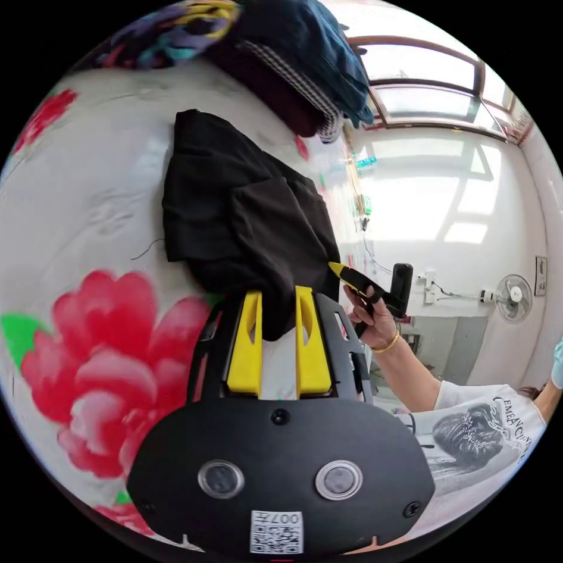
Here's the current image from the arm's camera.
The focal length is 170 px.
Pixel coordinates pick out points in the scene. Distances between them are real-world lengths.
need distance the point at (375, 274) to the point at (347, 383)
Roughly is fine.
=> 162 centimeters
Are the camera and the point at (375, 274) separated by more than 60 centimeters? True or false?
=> True
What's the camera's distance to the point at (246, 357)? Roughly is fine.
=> 7 centimeters
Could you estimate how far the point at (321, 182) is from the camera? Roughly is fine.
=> 41 centimeters
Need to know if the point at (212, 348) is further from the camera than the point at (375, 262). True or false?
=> False
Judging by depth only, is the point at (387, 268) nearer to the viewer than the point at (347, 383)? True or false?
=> False
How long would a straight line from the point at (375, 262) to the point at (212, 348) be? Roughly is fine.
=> 166 centimeters
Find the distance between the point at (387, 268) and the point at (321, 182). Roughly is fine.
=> 131 centimeters
